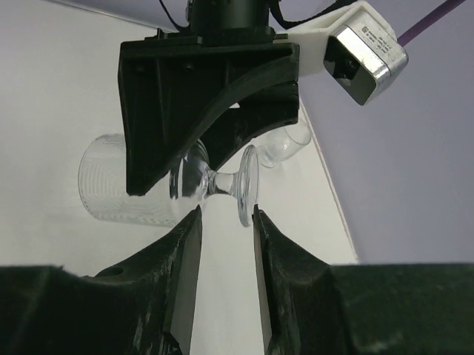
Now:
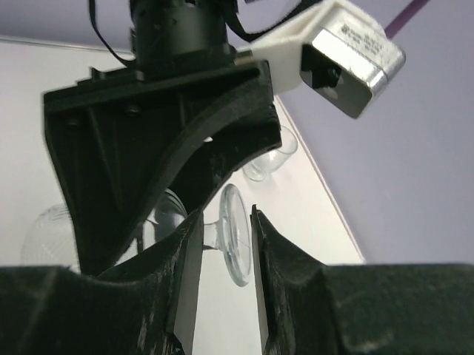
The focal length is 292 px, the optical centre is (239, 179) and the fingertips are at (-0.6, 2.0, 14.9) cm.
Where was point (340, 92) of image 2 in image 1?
[352, 80]
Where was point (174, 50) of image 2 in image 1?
[225, 25]
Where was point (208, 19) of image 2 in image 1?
[256, 3]
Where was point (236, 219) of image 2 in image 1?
[251, 176]
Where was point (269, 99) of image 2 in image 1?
[296, 75]
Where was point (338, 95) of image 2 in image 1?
[351, 83]
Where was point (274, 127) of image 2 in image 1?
[293, 104]
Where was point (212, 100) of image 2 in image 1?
[252, 68]
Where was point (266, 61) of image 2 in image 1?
[298, 45]
